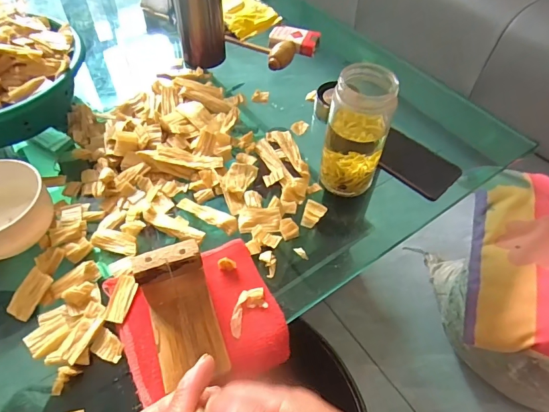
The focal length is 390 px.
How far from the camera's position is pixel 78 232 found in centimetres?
45.3

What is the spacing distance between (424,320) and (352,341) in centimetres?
17.1

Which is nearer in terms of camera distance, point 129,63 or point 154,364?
point 154,364

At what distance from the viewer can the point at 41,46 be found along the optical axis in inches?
21.65

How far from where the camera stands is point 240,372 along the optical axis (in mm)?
370

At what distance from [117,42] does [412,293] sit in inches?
41.11

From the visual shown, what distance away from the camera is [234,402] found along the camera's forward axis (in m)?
0.24

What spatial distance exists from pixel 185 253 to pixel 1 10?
1.677 feet

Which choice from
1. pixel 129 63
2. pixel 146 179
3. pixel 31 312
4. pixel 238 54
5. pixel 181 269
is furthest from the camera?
pixel 129 63

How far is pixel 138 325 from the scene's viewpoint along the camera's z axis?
1.276 feet

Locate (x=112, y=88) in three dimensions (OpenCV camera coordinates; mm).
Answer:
(-498, -361, 1204)

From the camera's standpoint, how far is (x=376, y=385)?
79.0 cm

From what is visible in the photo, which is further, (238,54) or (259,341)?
(238,54)

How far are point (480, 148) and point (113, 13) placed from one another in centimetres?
99.6

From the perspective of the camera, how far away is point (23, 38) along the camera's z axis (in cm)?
54.9

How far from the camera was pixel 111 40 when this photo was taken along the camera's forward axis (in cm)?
111.6

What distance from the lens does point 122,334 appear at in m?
0.38

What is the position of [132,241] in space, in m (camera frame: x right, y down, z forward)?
(-0.161, 0.041, 0.446)

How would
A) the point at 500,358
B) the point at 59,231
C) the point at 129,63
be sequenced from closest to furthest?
the point at 59,231 < the point at 500,358 < the point at 129,63

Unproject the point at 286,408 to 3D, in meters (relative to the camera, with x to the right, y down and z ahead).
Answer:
(0.007, 0.120, 0.233)

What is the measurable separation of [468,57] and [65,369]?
0.92m

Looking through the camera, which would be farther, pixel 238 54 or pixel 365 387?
pixel 238 54

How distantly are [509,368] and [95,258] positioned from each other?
2.117 feet
